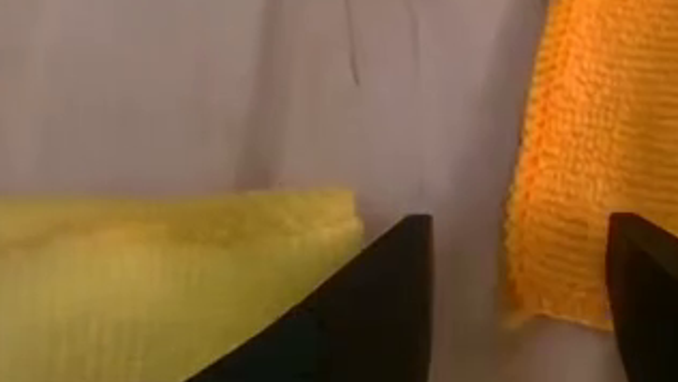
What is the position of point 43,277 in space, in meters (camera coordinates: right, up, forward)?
(-0.043, -0.012, 0.113)

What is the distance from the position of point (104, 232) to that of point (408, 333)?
5.5cm

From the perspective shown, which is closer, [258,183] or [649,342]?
[649,342]

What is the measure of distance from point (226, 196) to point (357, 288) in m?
0.041

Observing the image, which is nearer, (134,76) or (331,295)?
(331,295)

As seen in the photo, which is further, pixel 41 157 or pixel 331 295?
pixel 41 157

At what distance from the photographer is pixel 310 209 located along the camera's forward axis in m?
0.113

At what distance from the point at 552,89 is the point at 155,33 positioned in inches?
2.65

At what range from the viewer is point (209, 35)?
0.122 metres

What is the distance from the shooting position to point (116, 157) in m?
0.120

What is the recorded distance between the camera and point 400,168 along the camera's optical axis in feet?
0.378

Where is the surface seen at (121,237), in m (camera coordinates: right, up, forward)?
(-0.032, -0.007, 0.115)

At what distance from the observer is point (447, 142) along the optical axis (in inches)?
4.53

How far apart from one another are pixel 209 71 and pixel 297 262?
0.117ft

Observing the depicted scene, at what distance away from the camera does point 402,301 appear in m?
0.079

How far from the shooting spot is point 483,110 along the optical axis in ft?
0.378

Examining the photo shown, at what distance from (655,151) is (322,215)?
0.178 ft

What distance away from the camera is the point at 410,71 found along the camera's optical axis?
0.385 ft

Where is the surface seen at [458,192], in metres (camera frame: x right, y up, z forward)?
(0.020, 0.000, 0.114)

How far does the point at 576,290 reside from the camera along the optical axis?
106 millimetres

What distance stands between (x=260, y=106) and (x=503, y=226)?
4.5 centimetres
